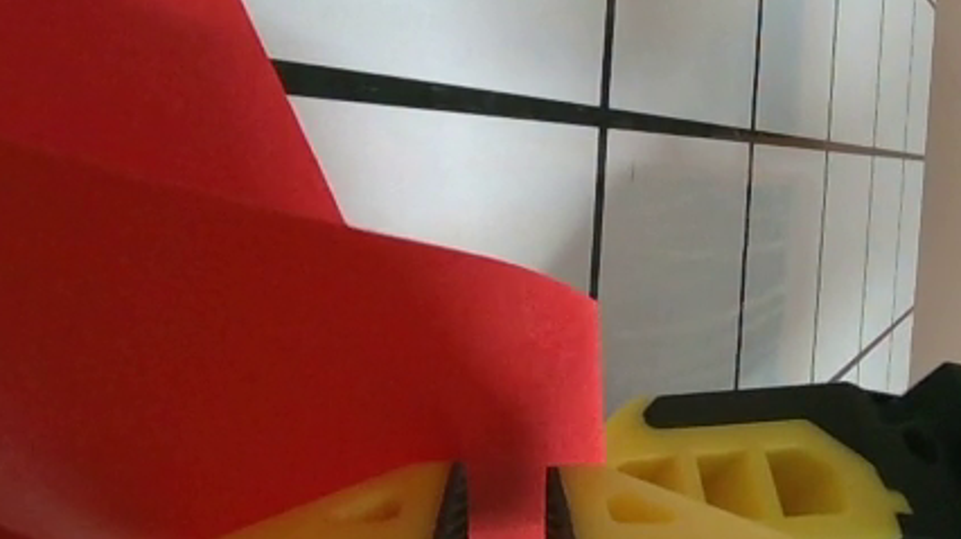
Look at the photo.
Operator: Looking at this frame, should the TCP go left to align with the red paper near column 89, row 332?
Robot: yep
